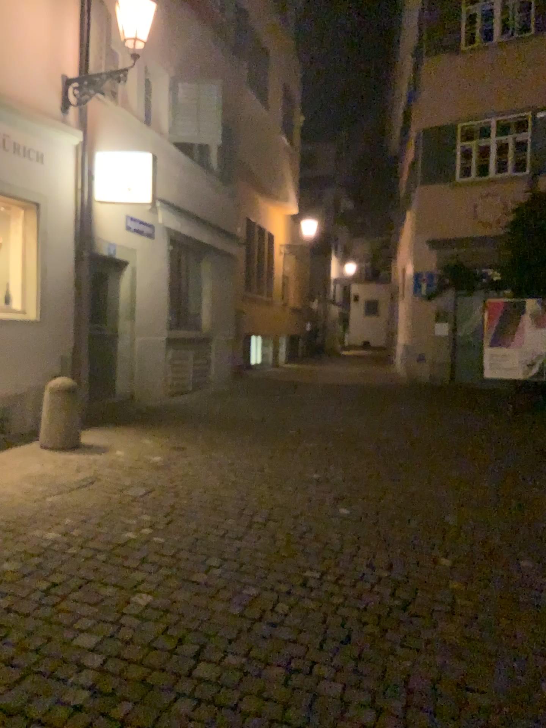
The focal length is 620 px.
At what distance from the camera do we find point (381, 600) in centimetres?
329

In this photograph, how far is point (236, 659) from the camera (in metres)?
2.63

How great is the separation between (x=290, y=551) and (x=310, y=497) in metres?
1.15

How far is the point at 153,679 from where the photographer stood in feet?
8.07

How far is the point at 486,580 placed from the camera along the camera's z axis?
368 centimetres

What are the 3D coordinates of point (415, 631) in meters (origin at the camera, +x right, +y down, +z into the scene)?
(0.70, 1.34, 3.00)

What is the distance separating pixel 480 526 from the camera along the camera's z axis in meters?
4.61

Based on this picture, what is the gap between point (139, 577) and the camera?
3.32 m

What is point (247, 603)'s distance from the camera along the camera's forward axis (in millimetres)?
3131

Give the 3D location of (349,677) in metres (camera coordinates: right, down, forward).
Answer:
(0.33, 1.34, 2.58)

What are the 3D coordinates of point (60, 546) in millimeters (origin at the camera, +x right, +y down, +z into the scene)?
(-1257, 1126, 3652)

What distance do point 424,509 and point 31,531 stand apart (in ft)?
9.54

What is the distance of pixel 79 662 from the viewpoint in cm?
254

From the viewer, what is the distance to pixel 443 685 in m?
2.59
